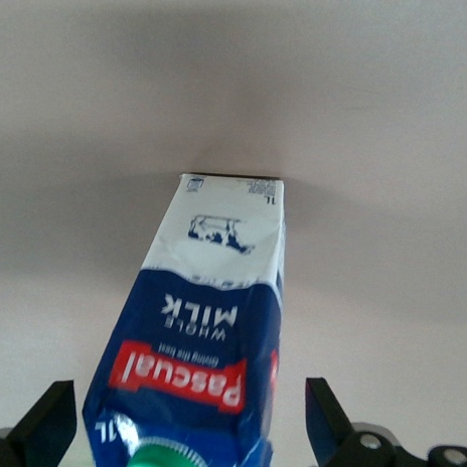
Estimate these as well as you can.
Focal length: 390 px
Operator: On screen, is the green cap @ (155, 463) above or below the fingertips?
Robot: In the shot, the green cap @ (155, 463) is below the fingertips.
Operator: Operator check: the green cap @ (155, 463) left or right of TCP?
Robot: My answer: left.
